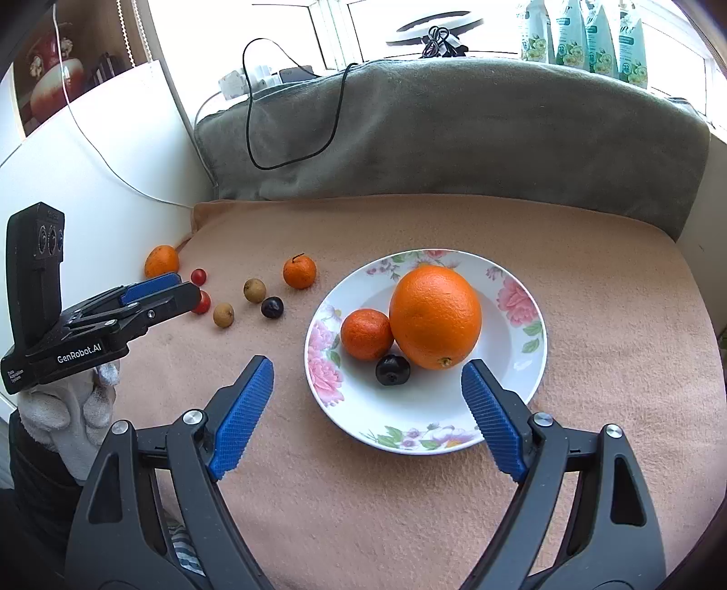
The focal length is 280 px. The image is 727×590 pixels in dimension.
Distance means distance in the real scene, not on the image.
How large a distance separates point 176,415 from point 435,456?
24.3 centimetres

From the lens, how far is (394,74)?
24.6cm

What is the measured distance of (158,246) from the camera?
39.3 cm

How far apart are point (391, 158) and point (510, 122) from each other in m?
0.150

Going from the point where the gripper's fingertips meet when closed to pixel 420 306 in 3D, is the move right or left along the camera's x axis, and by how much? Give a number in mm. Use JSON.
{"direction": "right", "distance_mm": 33}

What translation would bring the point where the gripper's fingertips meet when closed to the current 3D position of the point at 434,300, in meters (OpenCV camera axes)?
(0.041, -0.029, 0.040)

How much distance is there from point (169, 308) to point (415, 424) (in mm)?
173

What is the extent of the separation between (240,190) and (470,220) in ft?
1.370

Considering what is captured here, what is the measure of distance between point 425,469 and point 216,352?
0.232 meters

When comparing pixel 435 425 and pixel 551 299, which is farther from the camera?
pixel 551 299

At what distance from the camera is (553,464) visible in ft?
0.160

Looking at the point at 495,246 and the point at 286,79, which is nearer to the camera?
the point at 495,246

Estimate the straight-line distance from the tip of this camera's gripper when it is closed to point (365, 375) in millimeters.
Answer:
80

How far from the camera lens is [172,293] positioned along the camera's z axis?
5.97 inches

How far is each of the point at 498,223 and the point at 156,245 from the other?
56.3 cm

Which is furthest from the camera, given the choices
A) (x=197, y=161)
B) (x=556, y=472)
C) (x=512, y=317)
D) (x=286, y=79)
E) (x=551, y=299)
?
(x=197, y=161)

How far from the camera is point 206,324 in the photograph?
299mm

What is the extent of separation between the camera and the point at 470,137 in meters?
0.266

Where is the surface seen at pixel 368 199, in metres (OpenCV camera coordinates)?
(0.004, -0.123, 0.377)

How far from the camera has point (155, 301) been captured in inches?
5.60

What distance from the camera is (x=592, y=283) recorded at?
8.24 inches

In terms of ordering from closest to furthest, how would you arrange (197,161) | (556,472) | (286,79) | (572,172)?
1. (556,472)
2. (572,172)
3. (286,79)
4. (197,161)

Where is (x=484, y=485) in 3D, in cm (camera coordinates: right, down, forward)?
(7.4, 12.4, 13.1)

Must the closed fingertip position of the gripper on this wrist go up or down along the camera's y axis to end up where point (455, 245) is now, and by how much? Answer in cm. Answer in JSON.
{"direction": "up", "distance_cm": 8.2}

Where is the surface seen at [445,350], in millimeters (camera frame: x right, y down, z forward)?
(50, 39, 165)

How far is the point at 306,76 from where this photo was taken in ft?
1.128

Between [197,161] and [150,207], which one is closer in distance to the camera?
[150,207]
